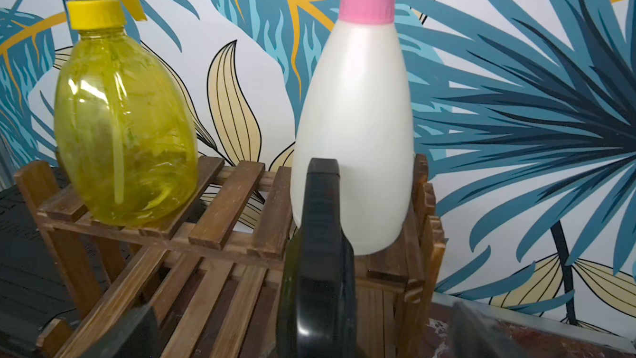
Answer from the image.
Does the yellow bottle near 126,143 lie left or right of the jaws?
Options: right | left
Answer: left
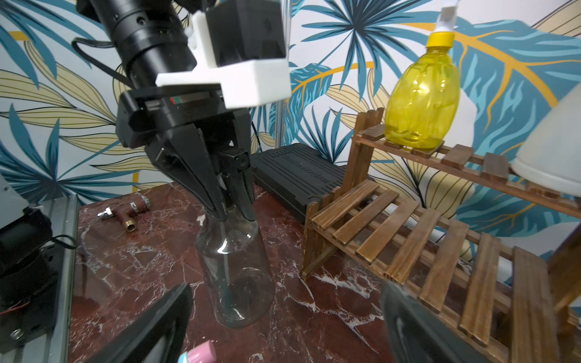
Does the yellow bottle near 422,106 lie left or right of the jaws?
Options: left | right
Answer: right
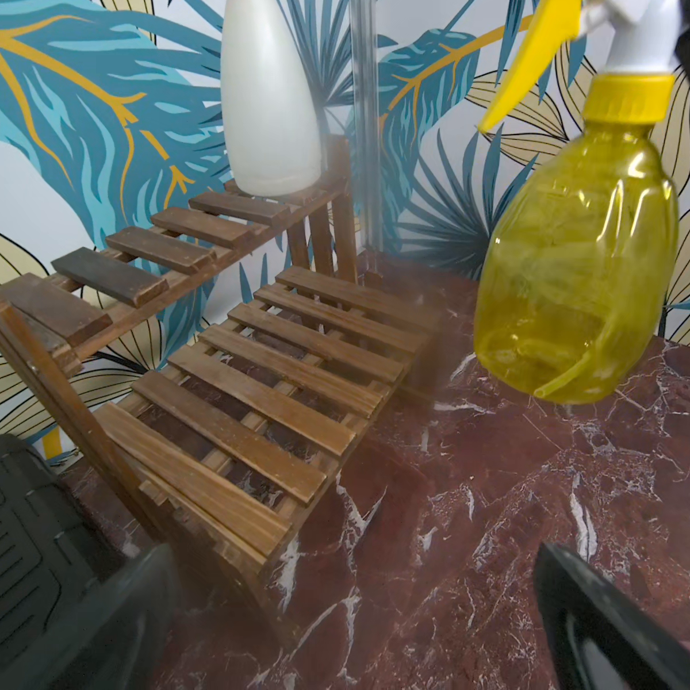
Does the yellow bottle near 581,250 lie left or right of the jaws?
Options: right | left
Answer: right
